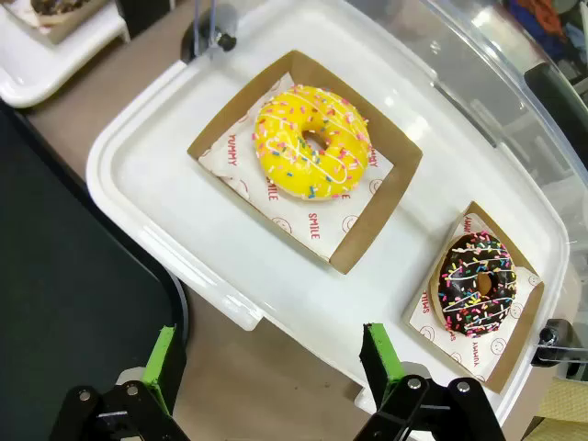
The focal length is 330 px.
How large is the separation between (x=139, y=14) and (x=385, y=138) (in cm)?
25.1

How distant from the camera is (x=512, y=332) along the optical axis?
277 mm

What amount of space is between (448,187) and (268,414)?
0.256m

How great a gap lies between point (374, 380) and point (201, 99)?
23.9cm

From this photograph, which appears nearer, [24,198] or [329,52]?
[24,198]

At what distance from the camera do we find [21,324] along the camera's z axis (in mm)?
195

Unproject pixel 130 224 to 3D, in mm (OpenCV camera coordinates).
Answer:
(-113, -2, 211)

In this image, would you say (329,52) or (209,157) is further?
(329,52)

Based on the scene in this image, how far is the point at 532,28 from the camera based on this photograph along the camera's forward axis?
115.8cm

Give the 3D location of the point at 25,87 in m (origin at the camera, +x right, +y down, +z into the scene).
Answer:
(-0.240, -0.124, 0.206)

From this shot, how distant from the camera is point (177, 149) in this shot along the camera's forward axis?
243 millimetres

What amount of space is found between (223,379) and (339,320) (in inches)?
3.94

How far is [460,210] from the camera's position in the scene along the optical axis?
0.292m

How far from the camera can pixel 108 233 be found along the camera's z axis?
226mm

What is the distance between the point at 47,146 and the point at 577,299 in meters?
0.640

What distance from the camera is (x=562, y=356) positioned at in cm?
23.4

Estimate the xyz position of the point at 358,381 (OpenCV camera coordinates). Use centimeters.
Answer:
(4.9, 11.7, 23.1)

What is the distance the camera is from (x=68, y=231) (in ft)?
0.717

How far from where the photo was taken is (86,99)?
0.239 metres

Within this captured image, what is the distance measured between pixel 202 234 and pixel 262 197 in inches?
2.07
